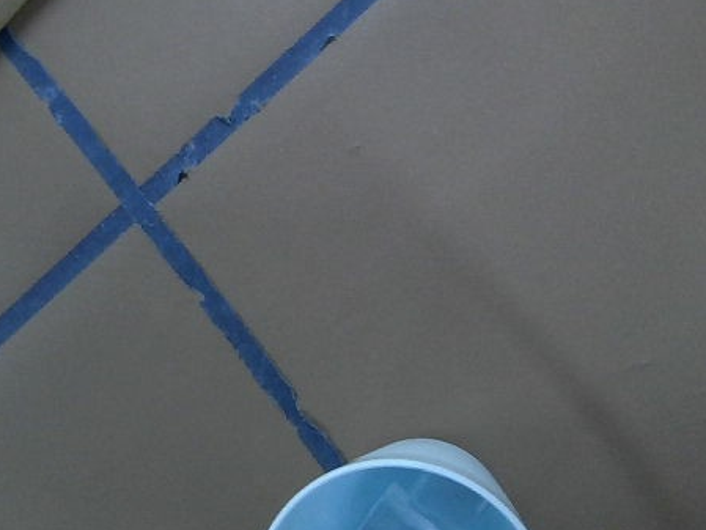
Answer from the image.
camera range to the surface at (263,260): 10.9 inches
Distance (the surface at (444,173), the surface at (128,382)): 5.8 inches
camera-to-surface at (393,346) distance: 10.4 inches
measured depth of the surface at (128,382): 11.2 inches
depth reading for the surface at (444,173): 10.4 inches
